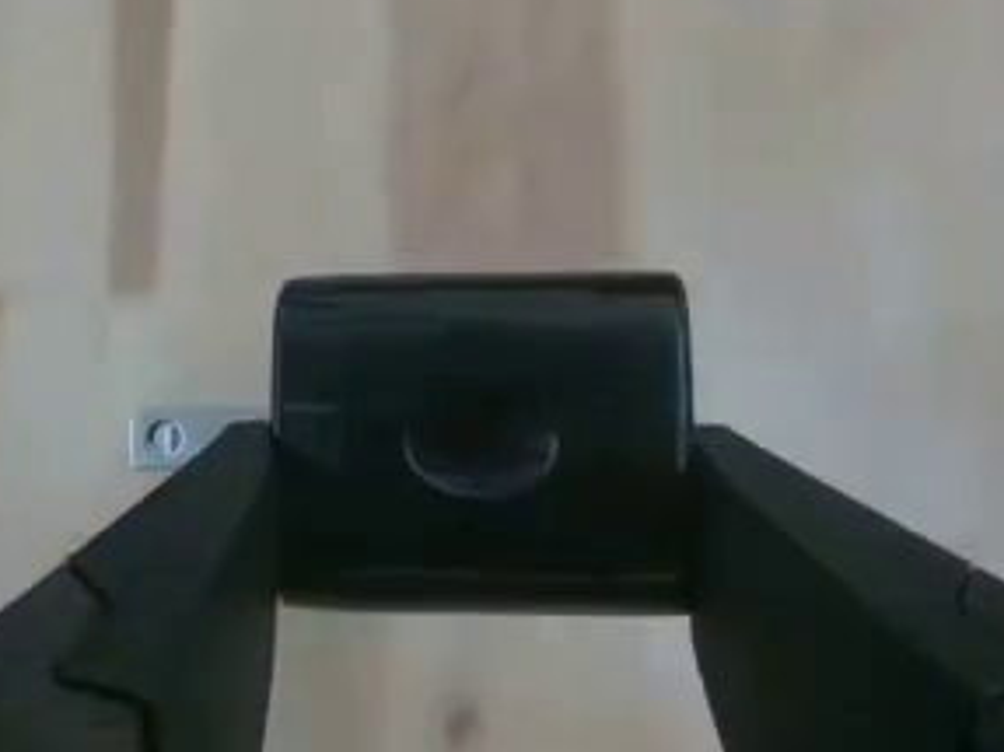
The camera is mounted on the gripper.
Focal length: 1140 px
Q: Edge to edge, how wide is the black block?
(1) 3.7 cm
(2) 1.0 cm
(3) 1.9 cm
A: 1
